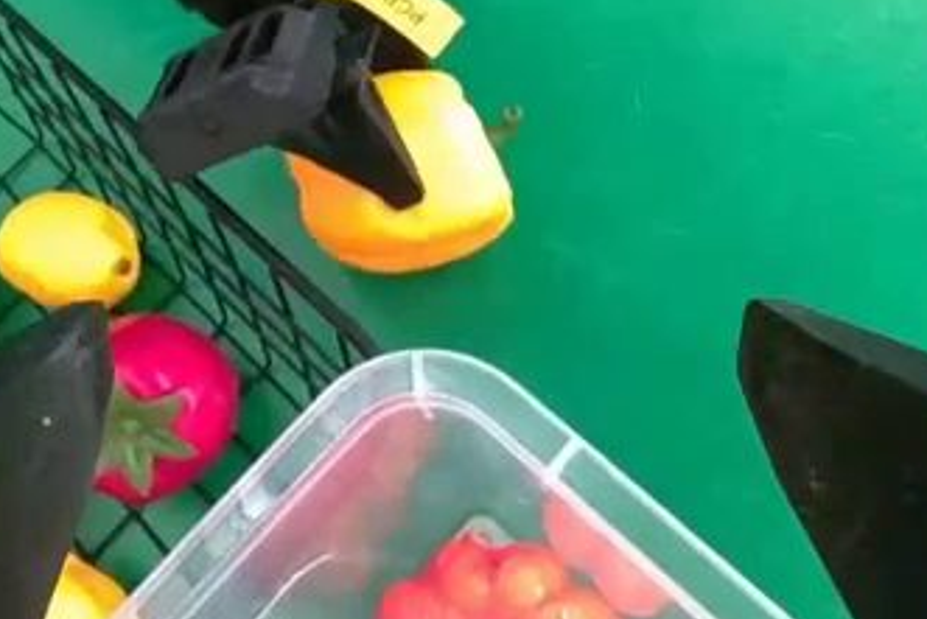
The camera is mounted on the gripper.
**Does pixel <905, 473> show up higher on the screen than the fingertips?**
no

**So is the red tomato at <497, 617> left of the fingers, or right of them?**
right

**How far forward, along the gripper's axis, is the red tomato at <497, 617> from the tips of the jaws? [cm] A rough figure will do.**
11 centimetres

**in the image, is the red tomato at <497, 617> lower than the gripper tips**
yes

